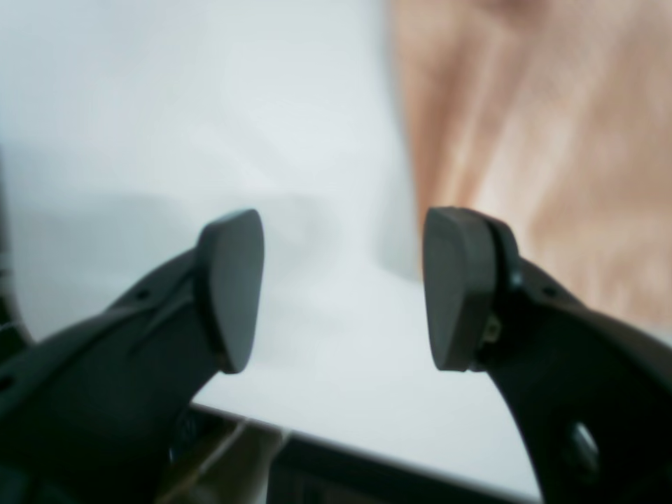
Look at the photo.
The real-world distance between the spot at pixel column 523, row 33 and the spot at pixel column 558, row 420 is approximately 14.8 centimetres.
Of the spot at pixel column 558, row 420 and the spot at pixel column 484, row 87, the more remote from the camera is the spot at pixel column 484, row 87.
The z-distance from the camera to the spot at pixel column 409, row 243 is 17.7 centimetres.
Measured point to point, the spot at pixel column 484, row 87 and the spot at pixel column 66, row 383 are 16.9 centimetres apart.
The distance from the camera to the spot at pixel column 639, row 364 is 5.4 centimetres.
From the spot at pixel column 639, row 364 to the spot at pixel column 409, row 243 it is 12.6 centimetres.
